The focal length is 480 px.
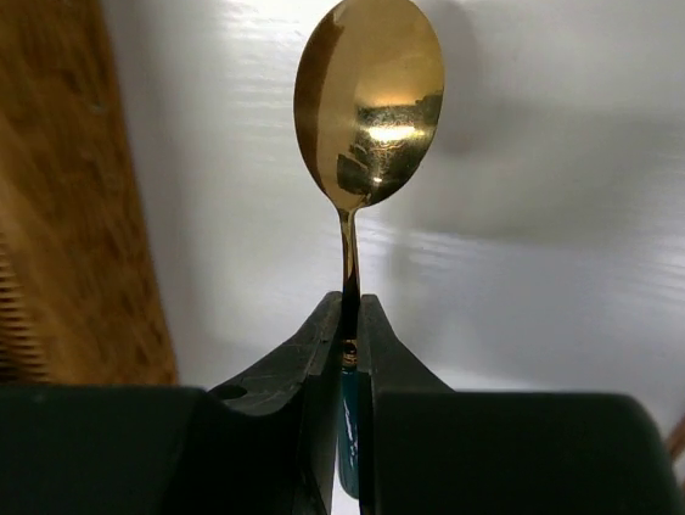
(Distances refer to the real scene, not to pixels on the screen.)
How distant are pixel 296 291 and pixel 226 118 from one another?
2.85 inches

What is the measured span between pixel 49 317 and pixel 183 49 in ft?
0.318

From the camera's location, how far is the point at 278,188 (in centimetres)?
17.8

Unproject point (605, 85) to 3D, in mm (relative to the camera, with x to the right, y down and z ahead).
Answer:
(75, -49, 130)

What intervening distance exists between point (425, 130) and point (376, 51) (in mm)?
20

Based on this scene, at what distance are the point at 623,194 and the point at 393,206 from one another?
74 millimetres

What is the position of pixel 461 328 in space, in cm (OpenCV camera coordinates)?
(4.6, 2.7, 18.2)

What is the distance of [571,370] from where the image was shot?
0.579 feet

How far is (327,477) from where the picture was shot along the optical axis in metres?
0.100

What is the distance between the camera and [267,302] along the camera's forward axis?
20.5 cm

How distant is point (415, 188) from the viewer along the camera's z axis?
0.530 feet

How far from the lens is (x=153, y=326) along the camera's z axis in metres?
0.218

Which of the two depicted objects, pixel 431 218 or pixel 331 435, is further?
pixel 431 218

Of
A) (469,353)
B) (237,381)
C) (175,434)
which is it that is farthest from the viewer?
(469,353)

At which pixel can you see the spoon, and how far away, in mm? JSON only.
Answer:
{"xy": [370, 99], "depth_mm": 105}

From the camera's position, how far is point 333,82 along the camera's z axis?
0.106m

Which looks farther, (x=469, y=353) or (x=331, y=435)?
(x=469, y=353)

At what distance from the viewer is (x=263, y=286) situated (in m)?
0.202
